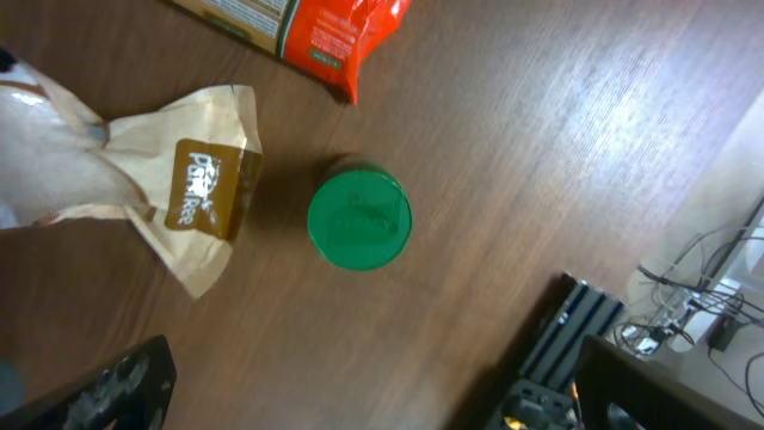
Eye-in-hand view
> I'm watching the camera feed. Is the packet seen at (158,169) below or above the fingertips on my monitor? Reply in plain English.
In the photo, the packet seen at (158,169) is above the fingertips.
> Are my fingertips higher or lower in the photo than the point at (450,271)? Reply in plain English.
In the photo, the fingertips appear lower than the point at (450,271).
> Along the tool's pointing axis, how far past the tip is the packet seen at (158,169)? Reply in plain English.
About 0.165 meters along the axis.
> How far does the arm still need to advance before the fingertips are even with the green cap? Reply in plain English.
Estimated 0.146 meters.
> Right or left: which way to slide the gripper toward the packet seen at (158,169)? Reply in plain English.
Left, no doubt.
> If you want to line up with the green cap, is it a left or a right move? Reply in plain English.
Looks like left.
